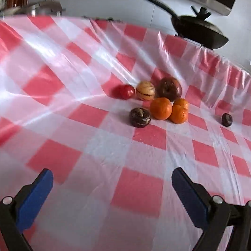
(1) Do you know how wide the dark round fruit seen at <140, 116> is? Roughly is fine.
Solution: Around 38mm
(2) closer to camera: the dark round fruit seen at <140, 116> or the bench seen at <90, 157>?
Solution: The bench
